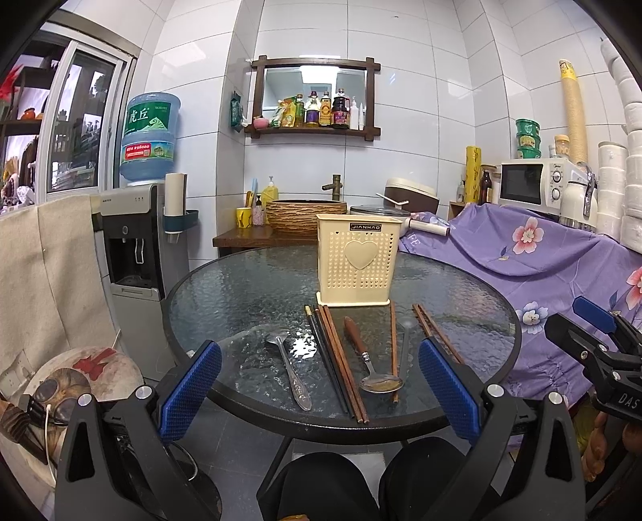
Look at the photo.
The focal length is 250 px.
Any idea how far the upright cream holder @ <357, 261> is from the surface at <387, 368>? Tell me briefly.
About 190 millimeters apart.
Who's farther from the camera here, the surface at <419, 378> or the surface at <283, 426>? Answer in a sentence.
That would be the surface at <419, 378>.
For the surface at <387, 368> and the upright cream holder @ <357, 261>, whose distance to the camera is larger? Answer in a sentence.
That's the upright cream holder @ <357, 261>.
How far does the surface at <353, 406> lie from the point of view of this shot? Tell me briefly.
Maybe 211 millimeters.
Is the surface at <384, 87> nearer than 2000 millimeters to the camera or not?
yep
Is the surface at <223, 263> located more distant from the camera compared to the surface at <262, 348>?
yep
